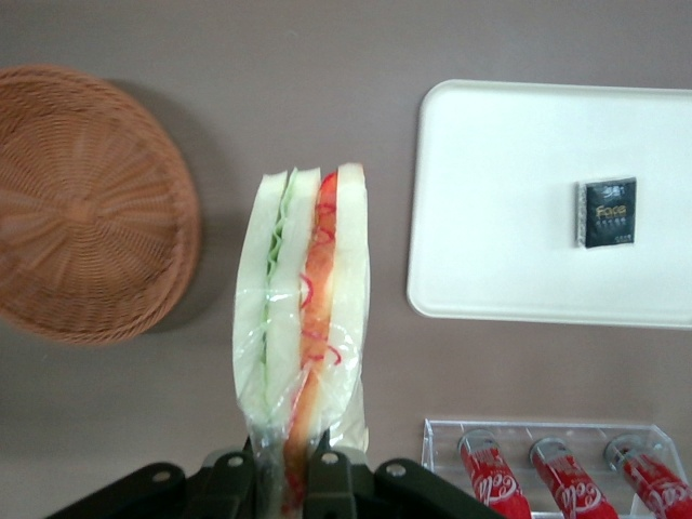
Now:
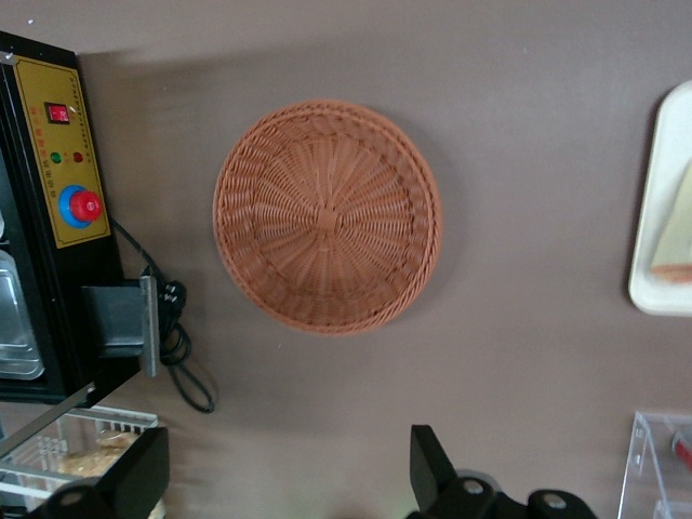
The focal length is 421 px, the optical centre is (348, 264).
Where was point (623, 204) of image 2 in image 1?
[400, 204]
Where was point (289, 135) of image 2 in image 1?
[21, 107]
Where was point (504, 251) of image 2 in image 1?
hidden
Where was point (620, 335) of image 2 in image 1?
[406, 340]
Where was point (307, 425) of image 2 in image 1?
[86, 447]
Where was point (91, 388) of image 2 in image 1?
out of view
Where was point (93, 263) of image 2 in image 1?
out of view
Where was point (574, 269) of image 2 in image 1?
hidden
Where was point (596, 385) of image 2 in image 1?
[387, 392]
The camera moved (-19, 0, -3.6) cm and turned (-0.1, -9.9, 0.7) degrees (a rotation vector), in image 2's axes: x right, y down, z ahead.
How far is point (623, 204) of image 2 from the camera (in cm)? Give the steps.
Same point in image 1: (400, 204)
Lens distortion: small
Without the rotation = (400, 204) rotated by (0.1, 9.9, -0.7) degrees = (475, 200)
Disparity in x = 475 - 623 = -148 px
Pixels from centre = 475 - 348 = 127 px
Depth = (focal length · move right - pixels from centre · move ahead) / disparity = (421 · (-19) - 127 · (-3.6)) / (-148) = (-7999 - (-457.2)) / (-148) = -7541.8 / (-148) = 51.0 cm
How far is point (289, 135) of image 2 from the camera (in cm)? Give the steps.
Same point in image 1: (21, 107)
Lens distortion: small
Without the rotation = (21, 107) rotated by (0.1, 9.9, -0.7) degrees = (123, 126)
Disparity in x = 123 - 289 = -166 px
Pixels from centre = 123 - 348 = -225 px
Depth = (focal length · move right - pixels from centre · move ahead) / disparity = (421 · (-19) - (-225) · (-3.6)) / (-166) = (-7999 - 810) / (-166) = -8809 / (-166) = 53.1 cm
